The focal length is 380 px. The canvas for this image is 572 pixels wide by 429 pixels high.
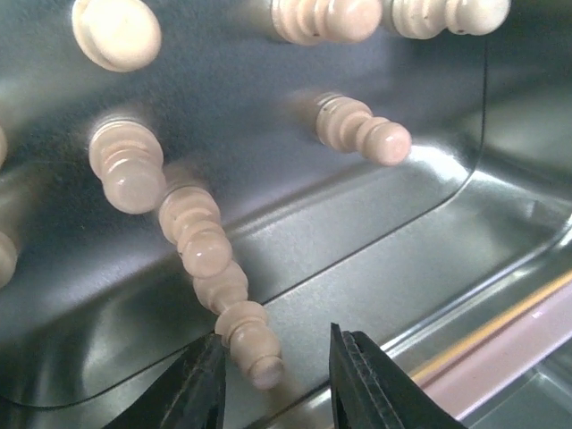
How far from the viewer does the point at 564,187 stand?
0.402ft

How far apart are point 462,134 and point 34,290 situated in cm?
14.6

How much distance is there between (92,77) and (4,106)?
1.9cm

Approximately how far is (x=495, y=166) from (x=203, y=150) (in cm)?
11.0

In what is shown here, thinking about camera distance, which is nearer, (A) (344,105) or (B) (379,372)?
(B) (379,372)

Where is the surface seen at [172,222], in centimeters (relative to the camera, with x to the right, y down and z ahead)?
(-2.9, 0.2, 9.8)

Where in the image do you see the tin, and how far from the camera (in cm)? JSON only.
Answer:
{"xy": [433, 223], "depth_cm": 14.8}

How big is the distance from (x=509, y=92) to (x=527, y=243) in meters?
0.050

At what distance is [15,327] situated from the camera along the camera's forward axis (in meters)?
0.100

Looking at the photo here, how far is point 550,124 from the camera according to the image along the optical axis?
120 mm

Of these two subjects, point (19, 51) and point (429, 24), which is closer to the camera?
point (19, 51)

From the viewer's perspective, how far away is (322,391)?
10.6 centimetres

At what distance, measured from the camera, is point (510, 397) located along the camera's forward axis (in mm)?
279

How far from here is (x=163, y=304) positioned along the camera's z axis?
11.8 centimetres

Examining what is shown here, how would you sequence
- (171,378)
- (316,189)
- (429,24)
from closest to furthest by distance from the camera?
(171,378), (429,24), (316,189)

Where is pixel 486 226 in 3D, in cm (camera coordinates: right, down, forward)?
(7.1, 0.4, 13.7)

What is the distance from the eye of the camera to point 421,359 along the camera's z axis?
103 mm

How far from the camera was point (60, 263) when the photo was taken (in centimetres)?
9.8
